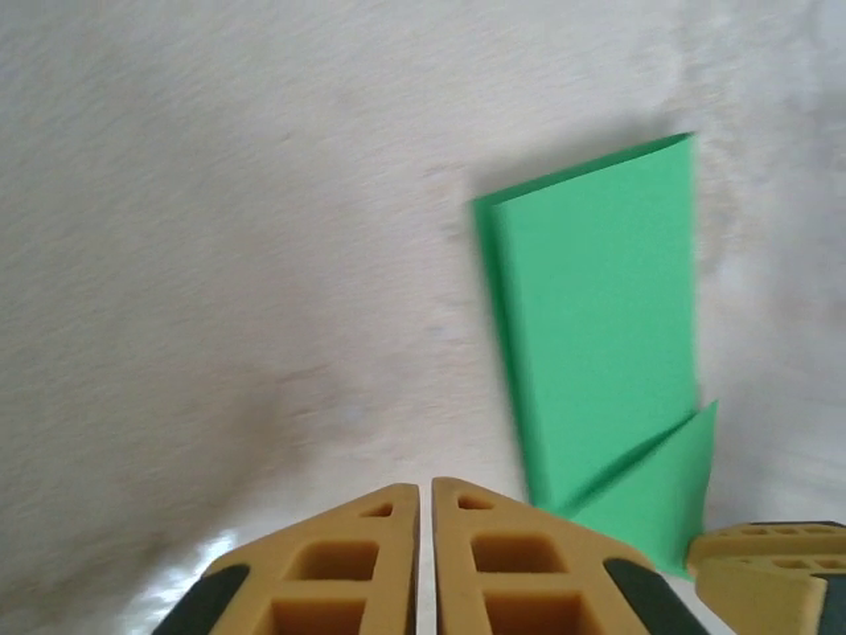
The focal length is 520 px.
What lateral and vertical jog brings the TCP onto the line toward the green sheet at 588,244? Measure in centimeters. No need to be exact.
5 cm to the right, 3 cm up.
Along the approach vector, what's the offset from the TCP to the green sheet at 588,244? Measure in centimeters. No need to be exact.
7 cm.
